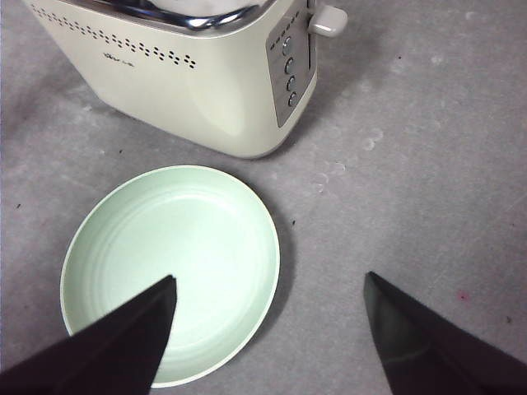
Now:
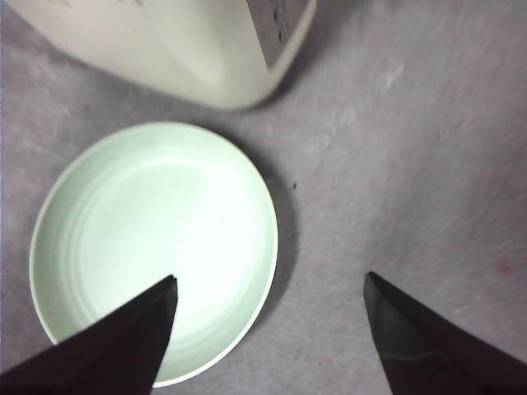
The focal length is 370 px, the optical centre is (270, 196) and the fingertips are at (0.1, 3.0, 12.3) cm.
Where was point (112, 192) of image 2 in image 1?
[138, 220]
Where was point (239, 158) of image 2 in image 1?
[250, 195]
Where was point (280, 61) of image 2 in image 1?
[287, 122]
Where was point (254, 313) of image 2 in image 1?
[255, 327]
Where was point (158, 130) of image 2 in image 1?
[183, 170]
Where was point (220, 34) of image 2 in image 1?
[244, 95]
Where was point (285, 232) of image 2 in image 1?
[284, 260]
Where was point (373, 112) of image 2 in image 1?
[359, 167]
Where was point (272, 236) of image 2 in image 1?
[276, 259]
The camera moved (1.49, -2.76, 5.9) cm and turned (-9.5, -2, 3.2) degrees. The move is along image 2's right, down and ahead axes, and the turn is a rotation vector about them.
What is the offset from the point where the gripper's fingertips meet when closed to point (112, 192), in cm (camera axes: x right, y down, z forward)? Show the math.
In image 1: (138, 220)
Lens distortion: small
With the camera's turn undone = (138, 220) rotated by (9.5, 2, -3.2) degrees = (152, 166)
Parallax in x = 152 - 112 = 40 px
Pixels from centre = 152 - 270 = -118 px
Depth = (focal length * move right - pixels from centre * move ahead) / parallax = (370 * 1.49 - (-118) * 5.9) / 40 = (551.3 - (-696.2)) / 40 = 1247.5 / 40 = 31.2 cm
Right of the camera = (x - centre x) * depth / focal length = (112 - 270) * 31.2 / 370 = -13.3 cm
Down from the camera = (y - centre y) * depth / focal length = (192 - 196) * 31.2 / 370 = -0.3 cm
Offset = (right, down, depth) - fingertips = (-13.3, -0.3, 31.2) - (0.1, 3.0, 12.3) = (-13.4, -3.3, 18.9) cm
Between the fingers? no
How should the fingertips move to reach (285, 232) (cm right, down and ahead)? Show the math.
In image 1: (284, 260)
Lens distortion: small
With the camera's turn undone = (284, 260) rotated by (9.5, 2, -3.2) degrees = (298, 197)
Parallax in y = 197 - 232 = -35 px
Pixels from centre = 197 - 196 = 1 px
Depth = (focal length * move down - pixels from centre * move ahead) / parallax = (370 * (-2.76) - 1 * 5.9) / (-35) = (-1021.2 - 5.9) / (-35) = -1027.1 / (-35) = 29.3 cm
Right of the camera = (x - centre x) * depth / focal length = (285 - 270) * 29.3 / 370 = 1.2 cm
Down from the camera = (y - centre y) * depth / focal length = (232 - 196) * 29.3 / 370 = 2.9 cm
Offset = (right, down, depth) - fingertips = (1.2, 2.9, 29.3) - (0.1, 3.0, 12.3) = (1.1, -0.1, 17.0) cm
Between the fingers? no
